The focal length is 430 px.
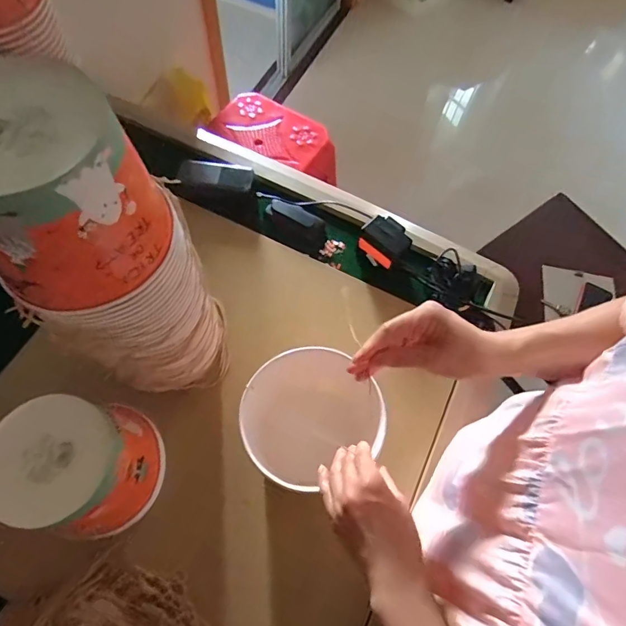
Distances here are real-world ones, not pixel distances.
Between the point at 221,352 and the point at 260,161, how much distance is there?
0.386 metres

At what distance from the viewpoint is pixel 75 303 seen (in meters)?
0.364

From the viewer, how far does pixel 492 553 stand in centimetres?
31.9

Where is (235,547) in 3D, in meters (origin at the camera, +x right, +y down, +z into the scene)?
(-0.100, 0.302, 0.547)

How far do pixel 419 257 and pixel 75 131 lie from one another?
1.691 ft

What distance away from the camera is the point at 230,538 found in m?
0.550

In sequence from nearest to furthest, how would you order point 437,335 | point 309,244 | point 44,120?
point 44,120 < point 437,335 < point 309,244

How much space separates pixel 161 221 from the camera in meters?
0.387

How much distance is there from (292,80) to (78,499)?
7.686 ft

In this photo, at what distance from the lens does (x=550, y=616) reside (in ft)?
0.827

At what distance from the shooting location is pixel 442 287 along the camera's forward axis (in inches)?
26.85

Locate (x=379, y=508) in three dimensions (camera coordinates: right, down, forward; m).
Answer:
(0.058, 0.171, 0.371)

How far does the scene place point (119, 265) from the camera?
1.166 ft

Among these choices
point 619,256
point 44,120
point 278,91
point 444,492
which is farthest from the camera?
point 278,91

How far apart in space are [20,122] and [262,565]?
1.764ft

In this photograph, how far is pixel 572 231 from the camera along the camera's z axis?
3.781ft

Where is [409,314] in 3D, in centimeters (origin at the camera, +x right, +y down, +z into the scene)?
(8.4, 0.2, 37.0)

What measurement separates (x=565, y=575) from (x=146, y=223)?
15.32 inches

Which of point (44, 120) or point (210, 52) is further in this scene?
point (210, 52)

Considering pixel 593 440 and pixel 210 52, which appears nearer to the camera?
pixel 593 440

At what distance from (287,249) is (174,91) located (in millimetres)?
726

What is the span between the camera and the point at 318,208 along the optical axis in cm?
75.9
